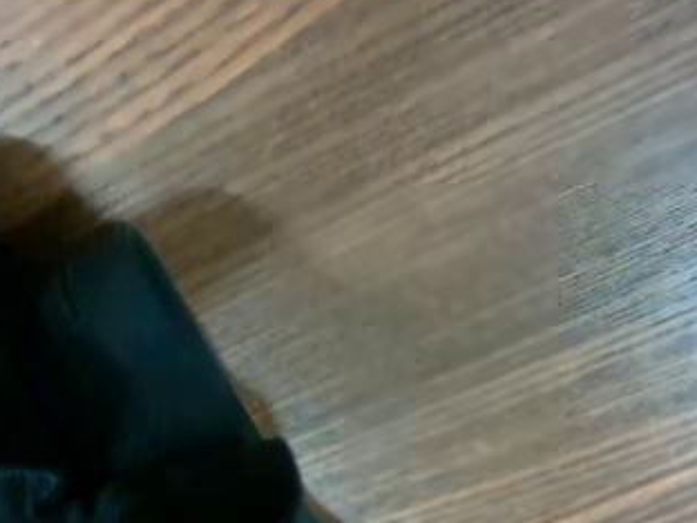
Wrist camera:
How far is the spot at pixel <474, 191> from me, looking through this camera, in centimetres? 14.6
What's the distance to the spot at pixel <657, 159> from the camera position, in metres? 0.145
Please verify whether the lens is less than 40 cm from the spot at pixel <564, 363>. yep
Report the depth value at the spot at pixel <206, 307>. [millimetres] 150
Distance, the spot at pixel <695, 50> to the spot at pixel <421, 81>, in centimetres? 4.9
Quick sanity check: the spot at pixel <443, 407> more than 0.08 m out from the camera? yep
